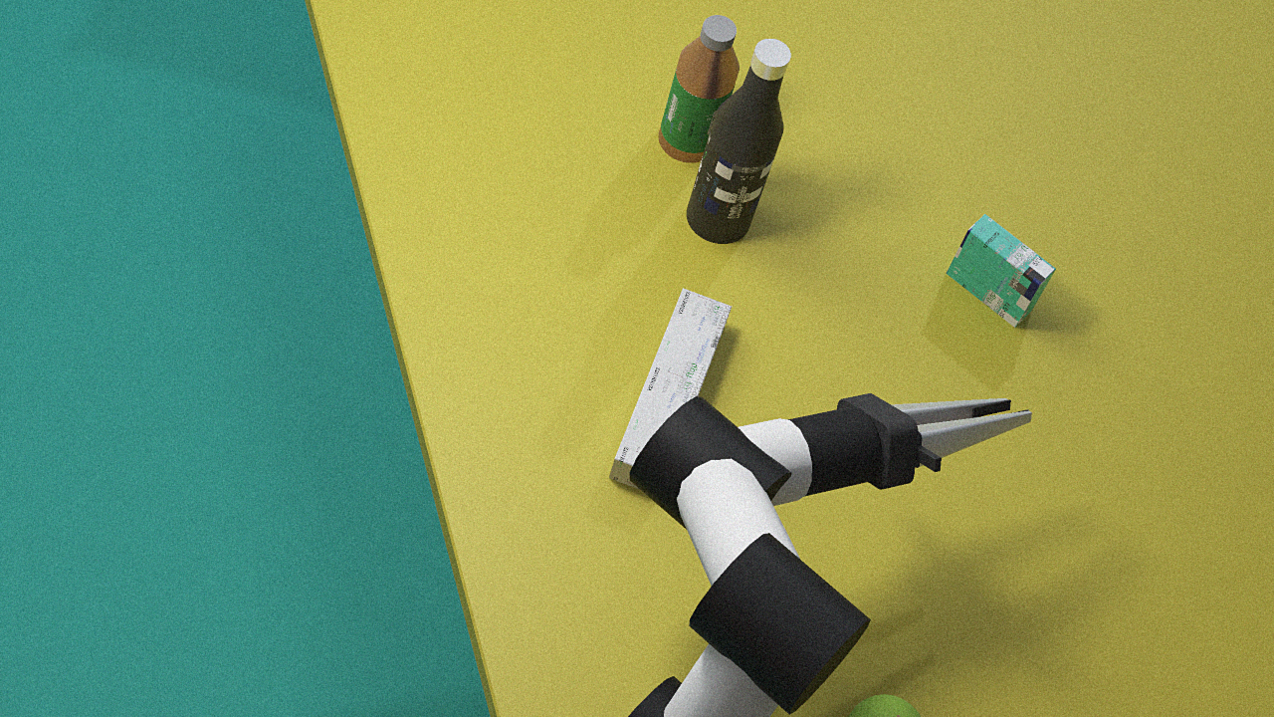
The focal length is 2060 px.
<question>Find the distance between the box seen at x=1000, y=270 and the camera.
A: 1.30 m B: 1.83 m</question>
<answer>B</answer>
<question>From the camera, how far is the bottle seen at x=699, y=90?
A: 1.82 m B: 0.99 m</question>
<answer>A</answer>
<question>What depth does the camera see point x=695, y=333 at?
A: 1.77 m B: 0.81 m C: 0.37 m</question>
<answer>A</answer>
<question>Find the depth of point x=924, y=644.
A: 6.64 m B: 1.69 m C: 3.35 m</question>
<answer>B</answer>
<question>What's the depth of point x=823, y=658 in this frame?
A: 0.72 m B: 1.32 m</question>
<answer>B</answer>
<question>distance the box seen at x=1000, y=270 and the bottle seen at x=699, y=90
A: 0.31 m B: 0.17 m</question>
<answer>A</answer>
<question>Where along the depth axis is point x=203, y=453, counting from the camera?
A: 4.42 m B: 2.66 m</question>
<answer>B</answer>
